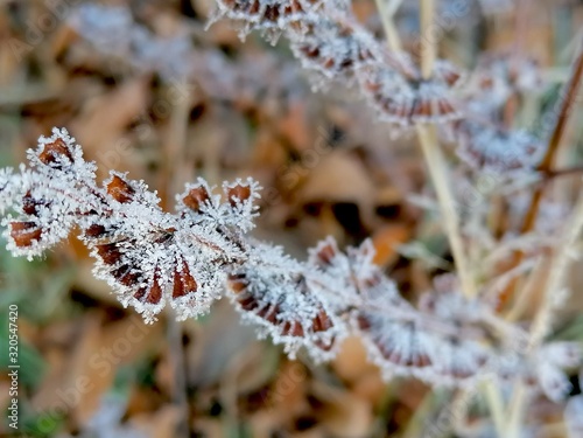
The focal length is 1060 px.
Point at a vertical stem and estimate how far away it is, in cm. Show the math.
Pixel: (445, 203)
Edges: (425, 125), (471, 297)
Size in the image = sqrt((471 - 425)^2 + (297 - 125)^2) = 178 px
True size: about 3.3 cm
Depth = focal length * true size / size in the image = 1060 * 3.3 / 178 = 19.7 cm
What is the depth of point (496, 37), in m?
0.31
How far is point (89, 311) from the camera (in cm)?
27.5
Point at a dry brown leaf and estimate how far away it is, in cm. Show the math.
Pixel: (390, 243)
Edges: (376, 263), (401, 224)
Size in the image = sqrt((401 - 376)^2 + (263 - 224)^2) = 46 px
True size: about 1.2 cm
Depth = focal length * true size / size in the image = 1060 * 1.2 / 46 = 27.7 cm
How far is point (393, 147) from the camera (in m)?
0.29
